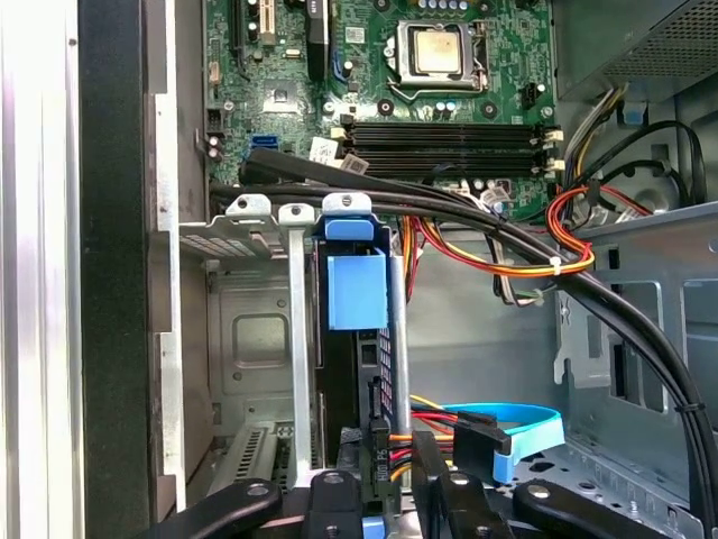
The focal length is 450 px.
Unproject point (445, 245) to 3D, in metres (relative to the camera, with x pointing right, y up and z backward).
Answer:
(0.048, 0.016, -0.244)

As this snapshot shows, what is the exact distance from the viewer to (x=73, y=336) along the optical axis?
29.3cm

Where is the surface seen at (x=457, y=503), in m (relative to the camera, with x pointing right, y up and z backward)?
(0.022, -0.051, -0.098)

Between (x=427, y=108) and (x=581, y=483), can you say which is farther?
(x=427, y=108)

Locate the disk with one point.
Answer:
[357, 293]

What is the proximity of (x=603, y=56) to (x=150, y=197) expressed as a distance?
0.289 m

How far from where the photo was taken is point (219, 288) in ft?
0.991

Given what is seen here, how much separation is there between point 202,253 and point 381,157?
0.131 metres

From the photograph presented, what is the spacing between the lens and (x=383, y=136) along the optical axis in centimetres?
29.8

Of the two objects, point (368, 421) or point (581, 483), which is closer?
point (368, 421)

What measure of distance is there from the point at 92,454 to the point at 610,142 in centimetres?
36.8

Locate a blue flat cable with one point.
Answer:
[527,428]

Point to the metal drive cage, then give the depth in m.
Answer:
[252, 325], 0.303 m

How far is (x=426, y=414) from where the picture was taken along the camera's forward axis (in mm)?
179

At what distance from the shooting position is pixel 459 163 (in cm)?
30.2

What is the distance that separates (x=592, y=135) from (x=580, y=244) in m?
0.119

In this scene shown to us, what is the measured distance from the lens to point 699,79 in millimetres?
306

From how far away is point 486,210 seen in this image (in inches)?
9.83

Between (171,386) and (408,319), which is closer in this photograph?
(171,386)

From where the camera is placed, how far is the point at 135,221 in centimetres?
13.2
